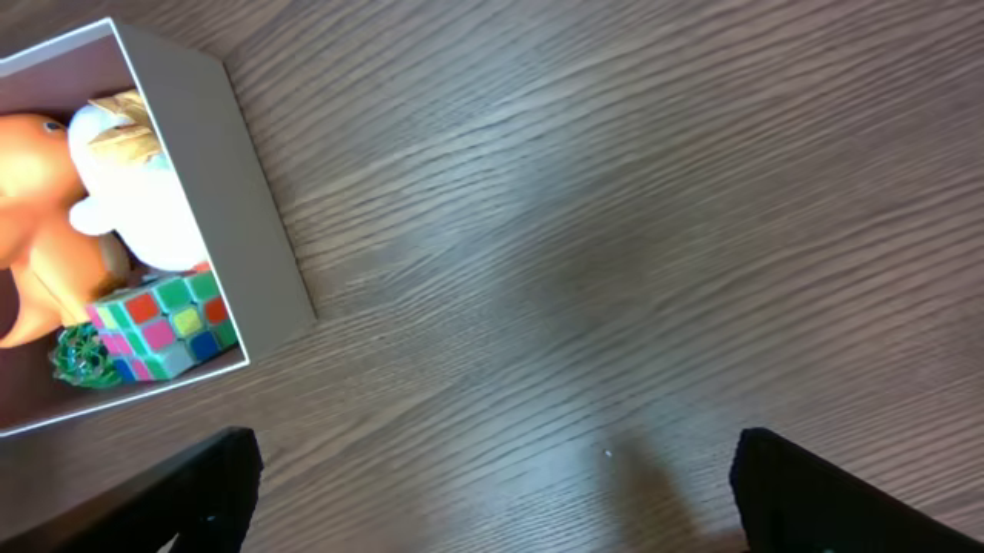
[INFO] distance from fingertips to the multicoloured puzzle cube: 290 mm
